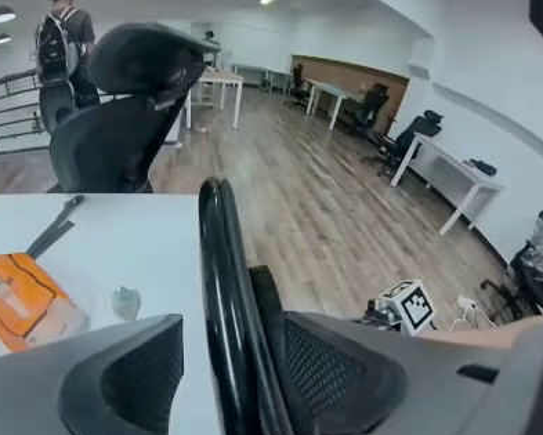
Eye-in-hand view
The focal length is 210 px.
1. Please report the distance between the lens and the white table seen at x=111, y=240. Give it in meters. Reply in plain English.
About 0.308 meters from the camera.
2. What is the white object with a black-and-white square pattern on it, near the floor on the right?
A cube with a printed marker
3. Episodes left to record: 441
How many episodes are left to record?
There are 441 episodes left to record.
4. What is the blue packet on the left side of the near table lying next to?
The packet is orange, not blue; it's next to a dark, long, thin tool.
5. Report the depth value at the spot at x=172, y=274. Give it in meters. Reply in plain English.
0.305 meters from the camera.
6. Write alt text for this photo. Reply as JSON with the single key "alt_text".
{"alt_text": "Wide-angle view from a gripper over a white table in an office with wood-look flooring, black office chairs and more tables in the background."}
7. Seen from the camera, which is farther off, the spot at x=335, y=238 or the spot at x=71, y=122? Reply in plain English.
The spot at x=335, y=238 sits farther back.
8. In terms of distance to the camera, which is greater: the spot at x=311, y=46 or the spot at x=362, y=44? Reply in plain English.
The spot at x=311, y=46 is the more distant one.
